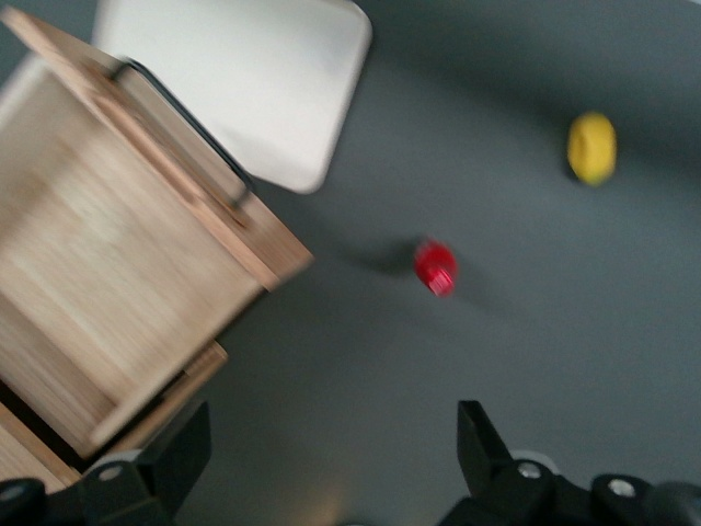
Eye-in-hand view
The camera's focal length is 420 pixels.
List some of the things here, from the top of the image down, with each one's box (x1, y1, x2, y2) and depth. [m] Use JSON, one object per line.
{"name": "white tray", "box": [93, 0, 371, 193], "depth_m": 0.602}
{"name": "wooden drawer box", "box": [0, 9, 310, 458], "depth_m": 0.423}
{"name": "yellow object", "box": [567, 112, 617, 186], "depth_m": 0.541}
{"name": "red plastic bottle", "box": [414, 240, 458, 297], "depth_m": 0.500}

